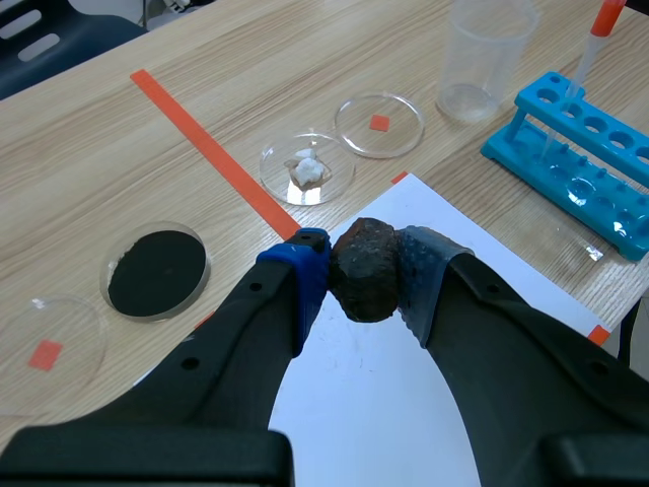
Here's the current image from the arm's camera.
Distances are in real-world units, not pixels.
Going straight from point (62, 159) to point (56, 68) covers 75.0 centimetres.
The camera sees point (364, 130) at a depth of 41.7 centimetres.
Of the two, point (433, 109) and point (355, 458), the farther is point (433, 109).
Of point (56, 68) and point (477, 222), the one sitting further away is point (56, 68).
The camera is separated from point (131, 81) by 46.4 centimetres.
